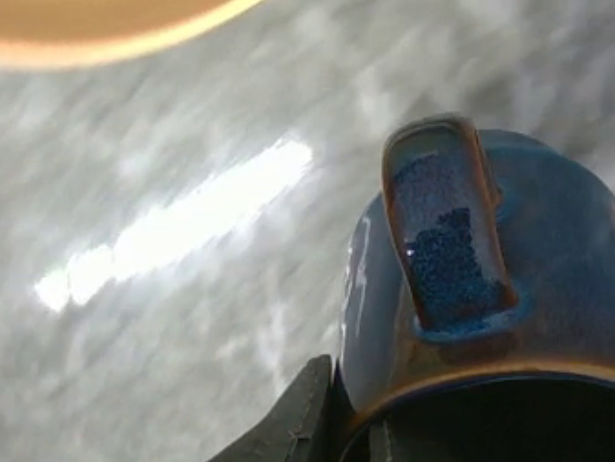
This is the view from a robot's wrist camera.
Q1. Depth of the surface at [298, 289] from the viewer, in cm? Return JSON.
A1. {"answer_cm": 22.8}

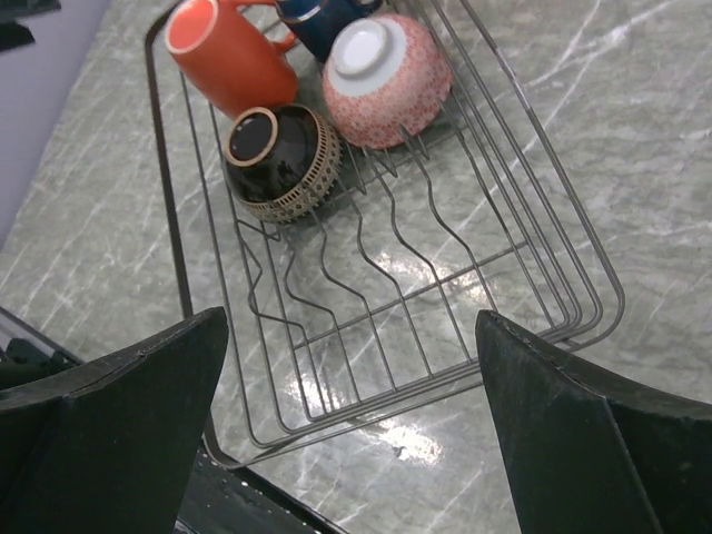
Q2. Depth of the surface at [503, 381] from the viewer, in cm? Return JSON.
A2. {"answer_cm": 12.0}

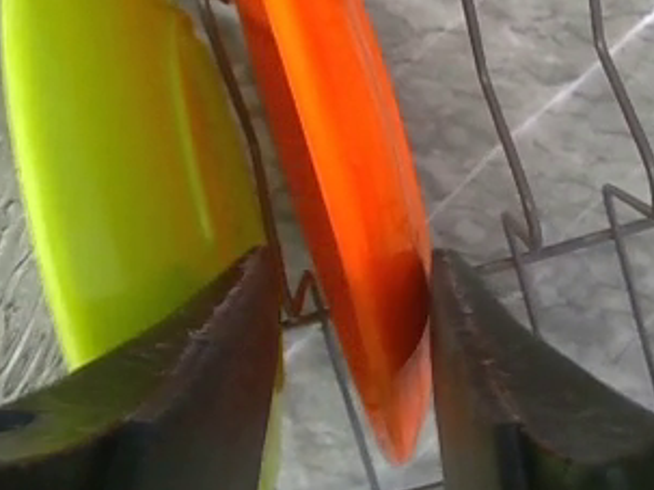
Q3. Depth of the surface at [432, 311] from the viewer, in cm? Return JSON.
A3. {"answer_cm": 12.9}

